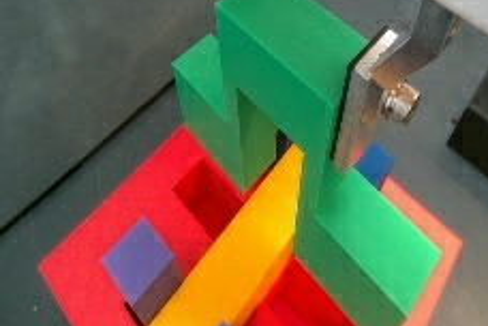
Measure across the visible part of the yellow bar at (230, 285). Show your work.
True span ≈ 4.3 cm
Edges: (199, 263), (256, 304)
Span in the image = √((256 − 199)² + (304 − 263)²) = 70 px
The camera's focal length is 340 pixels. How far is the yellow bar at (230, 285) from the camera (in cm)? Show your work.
Distance from the camera = focal length × true span ÷ span in the image = 340 × 4.3 ÷ 70 = 20.9 cm
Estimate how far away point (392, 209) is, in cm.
16.7
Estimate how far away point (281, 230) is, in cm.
23.1
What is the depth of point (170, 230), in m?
0.260
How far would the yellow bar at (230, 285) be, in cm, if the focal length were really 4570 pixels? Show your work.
Distance from the camera = focal length × true span ÷ span in the image = 4570 × 4.3 ÷ 70 = 280.7 cm
